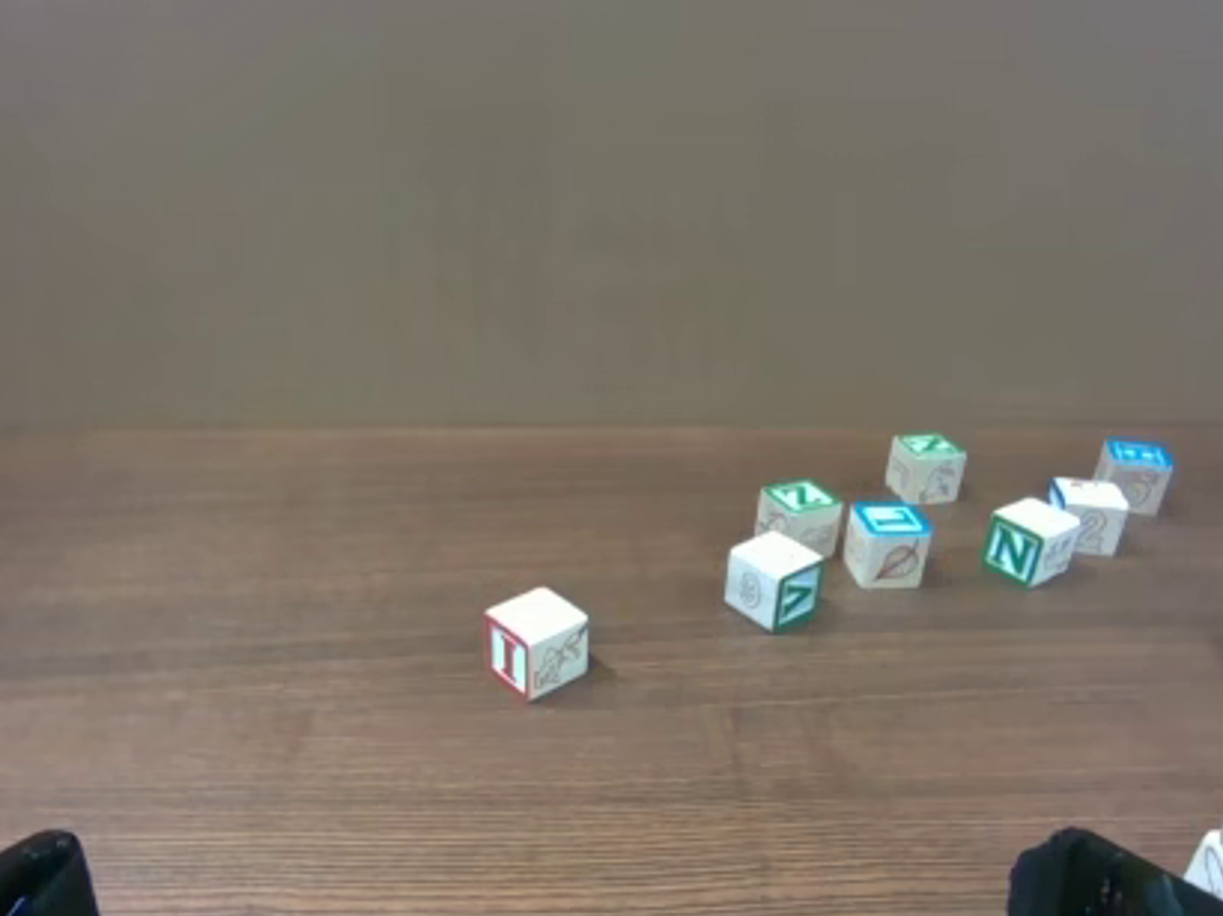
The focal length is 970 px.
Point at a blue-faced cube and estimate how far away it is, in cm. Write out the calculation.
Pixel: (884, 553)
Edge pixels: (845, 544), (929, 544)
Apparent span = 929 - 845 = 84 px
Physical span ≈ 3.8 cm
Depth = focal length × physical span / apparent span = 970 × 3.8 / 84 = 43.9 cm
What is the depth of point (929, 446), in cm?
53.5
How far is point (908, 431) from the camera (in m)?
0.63
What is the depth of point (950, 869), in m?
0.32
